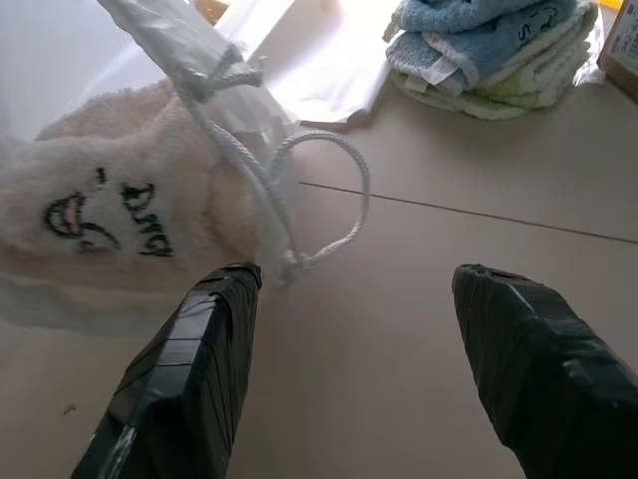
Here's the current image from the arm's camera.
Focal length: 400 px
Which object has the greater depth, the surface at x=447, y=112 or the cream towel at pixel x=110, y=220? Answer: The surface at x=447, y=112, I'd say.
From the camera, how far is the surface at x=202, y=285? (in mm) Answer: About 79 millimetres.
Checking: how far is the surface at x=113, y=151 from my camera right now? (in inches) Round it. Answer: About 6 inches.
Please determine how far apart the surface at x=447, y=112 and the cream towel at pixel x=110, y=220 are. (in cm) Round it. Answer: I get 30 centimetres.
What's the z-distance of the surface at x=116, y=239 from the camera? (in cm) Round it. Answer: The depth is 17 centimetres.
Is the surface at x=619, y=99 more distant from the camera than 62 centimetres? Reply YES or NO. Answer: NO
